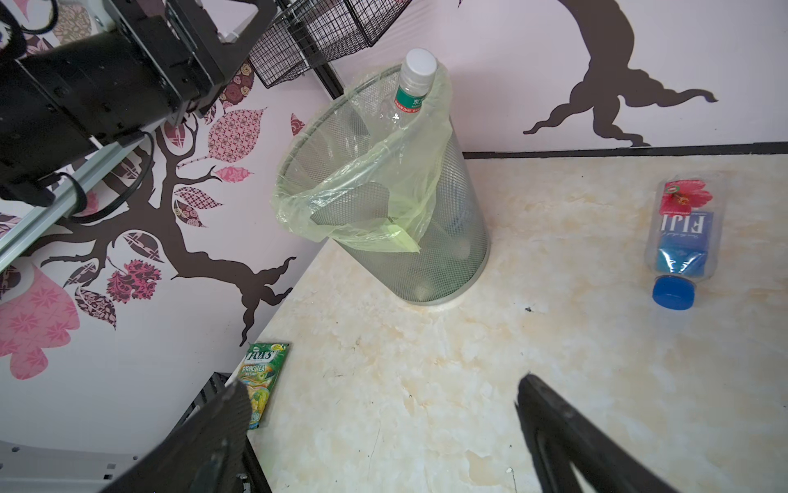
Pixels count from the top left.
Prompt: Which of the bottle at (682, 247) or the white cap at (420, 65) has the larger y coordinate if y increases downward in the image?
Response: the bottle

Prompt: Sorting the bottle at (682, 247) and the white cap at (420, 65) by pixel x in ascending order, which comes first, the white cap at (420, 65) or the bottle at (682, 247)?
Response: the white cap

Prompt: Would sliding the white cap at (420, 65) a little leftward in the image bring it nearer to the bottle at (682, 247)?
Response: no

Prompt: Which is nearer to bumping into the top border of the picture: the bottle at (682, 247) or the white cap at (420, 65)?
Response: the white cap

